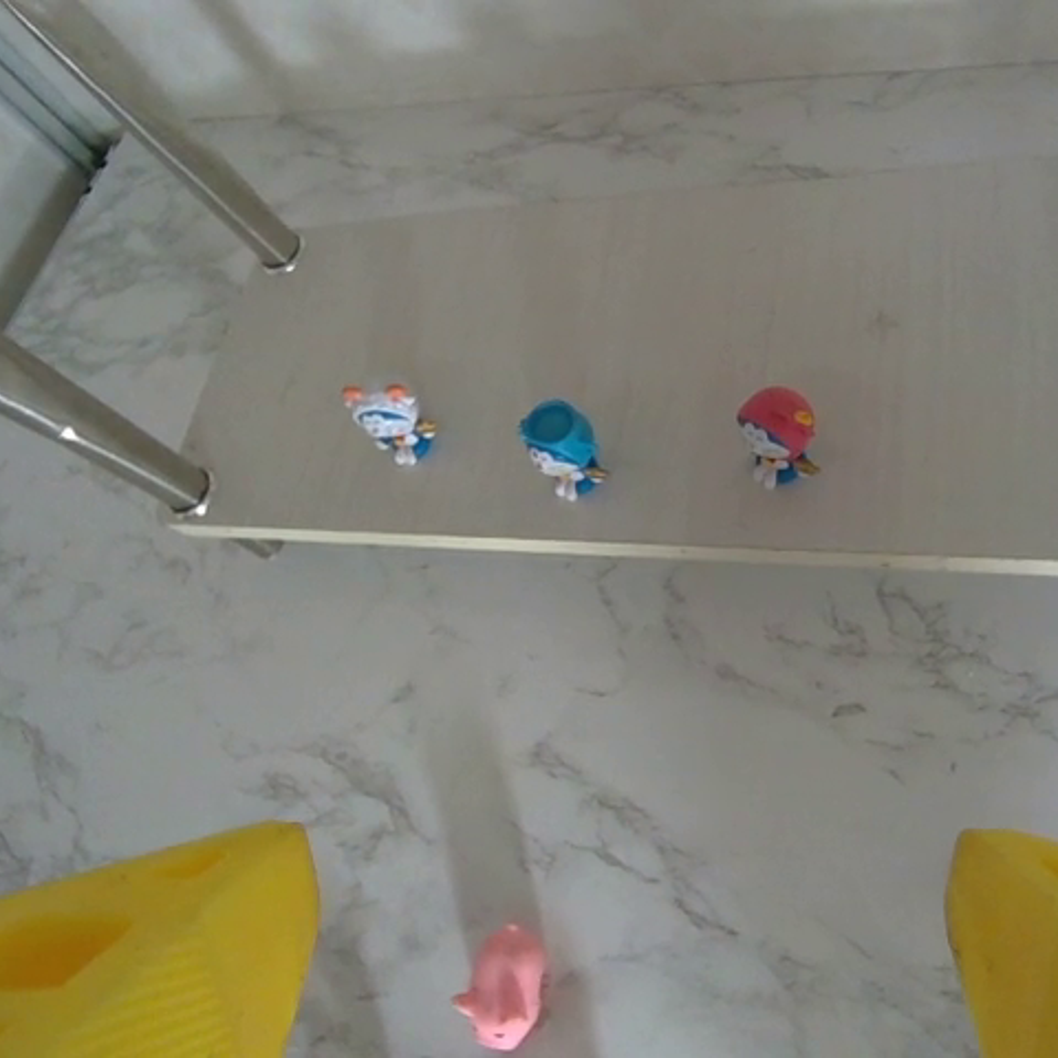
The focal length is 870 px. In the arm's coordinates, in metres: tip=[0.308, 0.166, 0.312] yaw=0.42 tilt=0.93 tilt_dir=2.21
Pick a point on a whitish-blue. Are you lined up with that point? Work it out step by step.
Whitish-blue: pixel (386, 419)
Where the gripper would land if lowered straight down: (837, 947)
Offset right in the image ≈ -0.173 m
Offset up in the image ≈ 0.216 m
Image right, in the arm's axes = (cos(yaw), sin(yaw)) = (cos(0.42), sin(0.42)) = (0.913, 0.408)
Image up, in the arm's axes = (-sin(yaw), cos(yaw)) = (-0.408, 0.913)
Move = offset right × image right + offset up × image up = -0.173 × (0.913, 0.408) + 0.216 × (-0.408, 0.913) = (-0.246, 0.127) m
Target = tip + move = (0.308, 0.166) + (-0.246, 0.127) = (0.062, 0.293) m
Distance to move = √((-0.246)² + 0.127²) = 0.277 m
Lined up (within 0.02 m)? 0.277 ≥ 0.02, so no
